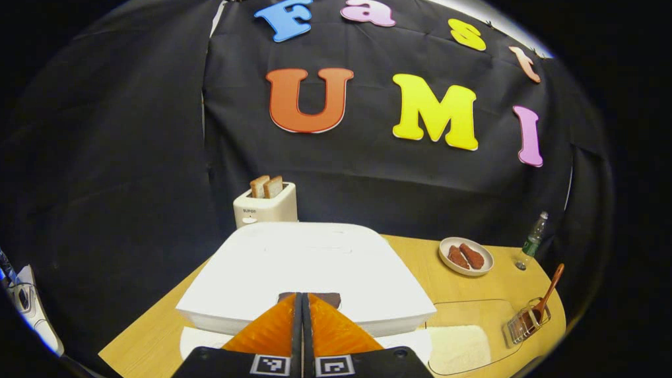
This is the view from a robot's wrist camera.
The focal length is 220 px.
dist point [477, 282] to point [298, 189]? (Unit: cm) Approximately 66.0 cm.
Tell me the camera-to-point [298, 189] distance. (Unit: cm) Approximately 72.9 cm.
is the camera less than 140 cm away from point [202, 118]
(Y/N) Y.
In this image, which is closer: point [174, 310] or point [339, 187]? Point [174, 310].
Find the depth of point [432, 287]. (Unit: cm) Approximately 40.1 cm.
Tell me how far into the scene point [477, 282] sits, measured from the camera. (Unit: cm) Approximately 40.7 cm.
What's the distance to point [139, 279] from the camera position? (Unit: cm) Approximately 46.0 cm.
